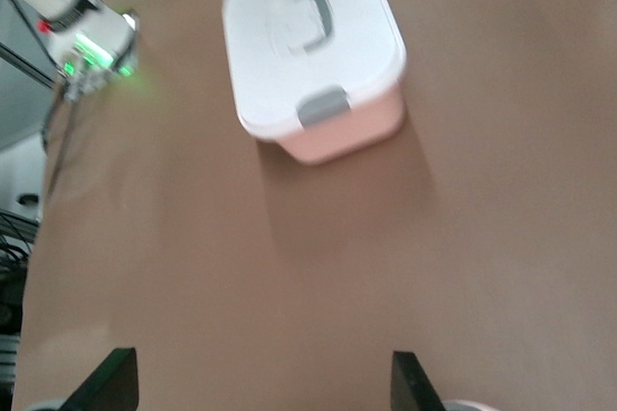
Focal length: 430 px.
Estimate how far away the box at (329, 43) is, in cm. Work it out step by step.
Physical span ≈ 24.0 cm
Edge pixels: (231, 82), (393, 19)
Span in the image = √((393 − 231)² + (82 − 19)²) = 174 px
Distance = focal length × physical span / span in the image = 430 × 24.0 / 174 = 59.3 cm
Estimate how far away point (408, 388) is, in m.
0.13
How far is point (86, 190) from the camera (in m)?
0.92
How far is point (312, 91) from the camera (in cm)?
56.3
